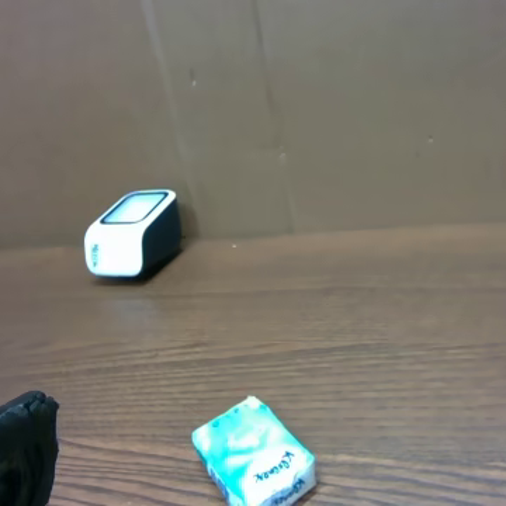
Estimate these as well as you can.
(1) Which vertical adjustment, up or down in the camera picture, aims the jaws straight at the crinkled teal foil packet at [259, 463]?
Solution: Down.
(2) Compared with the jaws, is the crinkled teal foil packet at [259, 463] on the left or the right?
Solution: Left.
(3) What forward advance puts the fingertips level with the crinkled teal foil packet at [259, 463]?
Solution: 12.3cm.
